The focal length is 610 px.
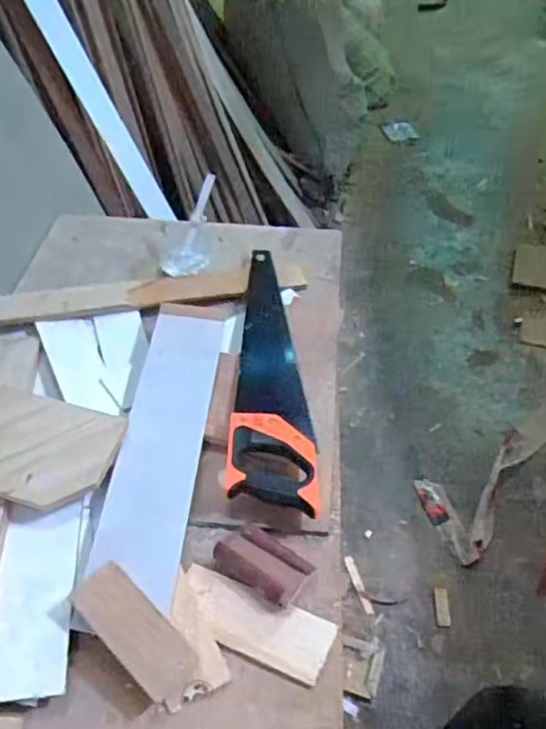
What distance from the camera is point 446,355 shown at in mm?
2155

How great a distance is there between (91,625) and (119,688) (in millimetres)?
71

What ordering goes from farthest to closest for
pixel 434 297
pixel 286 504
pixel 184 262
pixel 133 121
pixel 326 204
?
1. pixel 326 204
2. pixel 434 297
3. pixel 133 121
4. pixel 184 262
5. pixel 286 504

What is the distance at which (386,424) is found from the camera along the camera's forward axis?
187.5cm

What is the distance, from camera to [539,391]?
6.668 feet

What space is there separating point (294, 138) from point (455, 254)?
85.3 cm

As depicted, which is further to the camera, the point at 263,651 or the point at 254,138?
the point at 254,138

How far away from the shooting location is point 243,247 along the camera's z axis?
108.5 cm

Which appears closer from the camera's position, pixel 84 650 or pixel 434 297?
pixel 84 650

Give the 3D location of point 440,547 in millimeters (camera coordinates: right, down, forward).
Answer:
(447, 487, 1600)

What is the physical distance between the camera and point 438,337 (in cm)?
222.0

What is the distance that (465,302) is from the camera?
2.384m

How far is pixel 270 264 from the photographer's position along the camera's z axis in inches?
42.65

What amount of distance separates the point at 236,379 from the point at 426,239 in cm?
192.1

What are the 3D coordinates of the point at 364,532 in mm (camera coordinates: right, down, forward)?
(248, 456, 1631)

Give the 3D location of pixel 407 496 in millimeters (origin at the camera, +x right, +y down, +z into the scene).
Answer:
(386, 379, 1730)

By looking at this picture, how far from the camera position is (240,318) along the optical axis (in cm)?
96.9

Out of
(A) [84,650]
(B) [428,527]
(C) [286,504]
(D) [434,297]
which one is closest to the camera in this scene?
(A) [84,650]

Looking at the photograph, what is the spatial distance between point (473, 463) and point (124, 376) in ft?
4.190

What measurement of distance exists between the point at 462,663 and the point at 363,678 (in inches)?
9.28

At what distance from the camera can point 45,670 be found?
607 millimetres

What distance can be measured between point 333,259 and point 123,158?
0.584m
